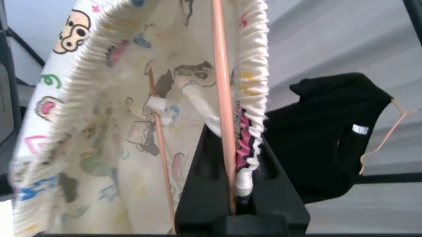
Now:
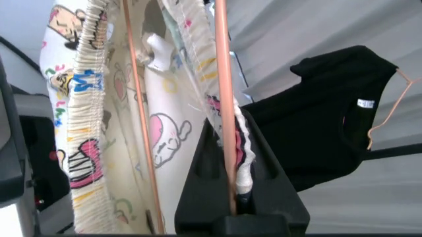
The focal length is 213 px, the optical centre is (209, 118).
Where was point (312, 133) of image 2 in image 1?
[306, 153]
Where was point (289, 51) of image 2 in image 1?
[289, 69]
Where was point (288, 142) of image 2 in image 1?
[282, 159]
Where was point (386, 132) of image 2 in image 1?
[378, 158]
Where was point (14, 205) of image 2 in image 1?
[10, 201]
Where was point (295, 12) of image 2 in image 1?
[298, 32]
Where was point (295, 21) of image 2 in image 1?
[298, 41]
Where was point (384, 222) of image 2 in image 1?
out of view
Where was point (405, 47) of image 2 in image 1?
[401, 77]
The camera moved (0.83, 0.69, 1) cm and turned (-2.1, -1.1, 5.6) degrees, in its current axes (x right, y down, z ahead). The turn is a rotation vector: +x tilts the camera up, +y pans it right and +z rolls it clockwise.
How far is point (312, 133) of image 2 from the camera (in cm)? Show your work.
In image 1: (306, 153)
Lens distortion: small
With the camera's turn undone = (306, 153) rotated by (2.1, 1.1, -5.6) degrees = (313, 135)
Disparity in y = 135 - 133 = 2 px, too small to triangulate
Depth by eye ≈ 53.5 cm
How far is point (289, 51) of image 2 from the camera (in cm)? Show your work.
In image 1: (289, 69)
Lens distortion: small
With the camera's turn undone = (289, 69) rotated by (2.1, 1.1, -5.6) degrees = (289, 52)
Disparity in y = 52 - 51 = 1 px, too small to triangulate
Depth by eye ≈ 138.3 cm
